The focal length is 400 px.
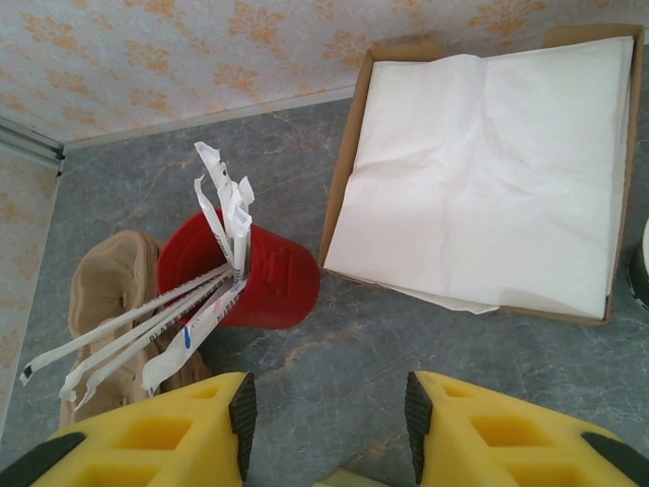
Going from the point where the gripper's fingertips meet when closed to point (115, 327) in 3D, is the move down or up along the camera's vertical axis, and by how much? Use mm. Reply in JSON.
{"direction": "down", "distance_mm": 26}

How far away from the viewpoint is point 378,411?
34.1 centimetres

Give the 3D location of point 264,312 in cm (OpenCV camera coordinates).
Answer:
(-5.3, 5.9, 32.4)

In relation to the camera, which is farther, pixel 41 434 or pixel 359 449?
pixel 41 434

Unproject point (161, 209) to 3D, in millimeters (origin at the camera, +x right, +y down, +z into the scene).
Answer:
(-216, -40, 511)

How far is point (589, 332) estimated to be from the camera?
0.290 m

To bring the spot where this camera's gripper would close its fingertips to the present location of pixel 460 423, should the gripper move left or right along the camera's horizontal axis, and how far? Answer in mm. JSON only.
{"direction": "right", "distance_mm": 22}

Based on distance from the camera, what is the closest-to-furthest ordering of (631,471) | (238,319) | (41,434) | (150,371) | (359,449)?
1. (631,471)
2. (150,371)
3. (238,319)
4. (359,449)
5. (41,434)

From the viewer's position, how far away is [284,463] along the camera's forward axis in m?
0.367

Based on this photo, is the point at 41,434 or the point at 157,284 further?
the point at 41,434

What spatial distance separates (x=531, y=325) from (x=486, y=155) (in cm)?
13.7

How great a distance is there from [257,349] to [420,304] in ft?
0.569

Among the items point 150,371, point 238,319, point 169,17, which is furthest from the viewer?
point 169,17

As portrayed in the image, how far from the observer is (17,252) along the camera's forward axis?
0.642 metres

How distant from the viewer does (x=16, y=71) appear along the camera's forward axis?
480 millimetres

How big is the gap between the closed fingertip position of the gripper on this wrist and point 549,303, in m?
0.218

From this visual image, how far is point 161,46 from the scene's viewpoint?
412 millimetres

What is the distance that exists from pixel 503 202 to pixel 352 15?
21.2 centimetres

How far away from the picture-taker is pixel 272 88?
46.7cm

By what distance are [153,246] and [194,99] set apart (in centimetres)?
22.1

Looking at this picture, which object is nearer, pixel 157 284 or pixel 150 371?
pixel 150 371

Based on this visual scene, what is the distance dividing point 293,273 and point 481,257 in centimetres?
15.1

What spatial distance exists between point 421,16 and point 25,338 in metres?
0.662

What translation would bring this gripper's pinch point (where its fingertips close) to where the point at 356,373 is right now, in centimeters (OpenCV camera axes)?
(2.5, 8.5, 26.3)

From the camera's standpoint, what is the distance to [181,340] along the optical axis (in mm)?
206

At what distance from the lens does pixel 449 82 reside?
332 mm

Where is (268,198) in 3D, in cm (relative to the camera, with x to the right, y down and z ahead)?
(-6.7, -4.7, 44.2)
